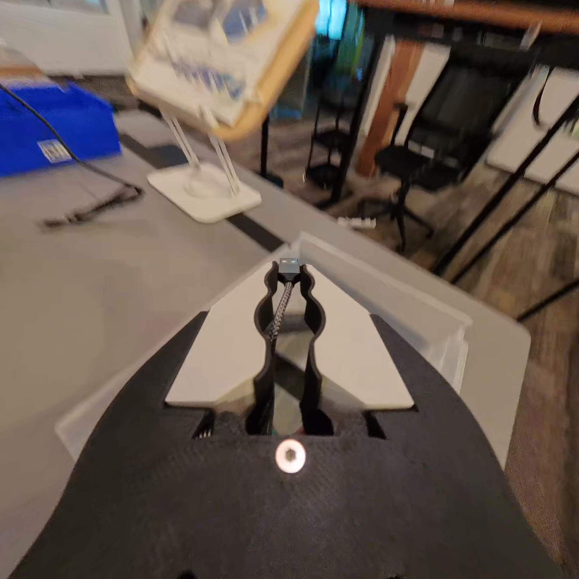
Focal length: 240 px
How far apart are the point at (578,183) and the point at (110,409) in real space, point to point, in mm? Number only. 4741
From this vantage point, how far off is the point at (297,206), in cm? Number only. 55.6
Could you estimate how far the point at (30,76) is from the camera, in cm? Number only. 135.6
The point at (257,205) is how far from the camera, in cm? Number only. 53.5
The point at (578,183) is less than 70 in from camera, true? no
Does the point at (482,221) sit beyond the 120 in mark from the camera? no
